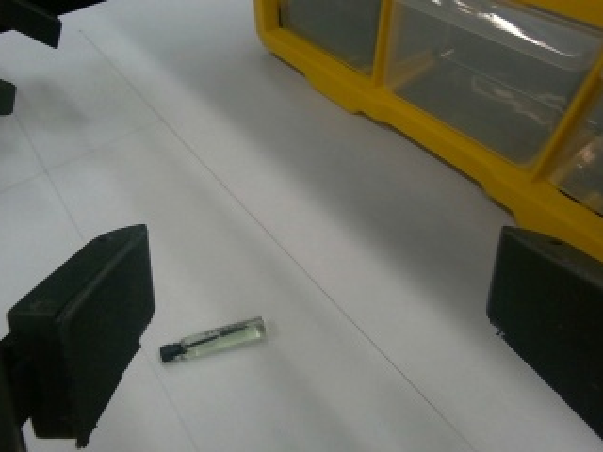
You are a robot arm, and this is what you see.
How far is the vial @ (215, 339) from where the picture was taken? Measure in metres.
0.199 metres
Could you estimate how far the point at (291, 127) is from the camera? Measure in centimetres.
30.7 centimetres
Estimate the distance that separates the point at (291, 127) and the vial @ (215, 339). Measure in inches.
6.8 inches
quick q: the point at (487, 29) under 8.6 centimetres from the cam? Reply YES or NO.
NO
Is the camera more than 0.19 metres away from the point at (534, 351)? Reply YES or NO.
NO
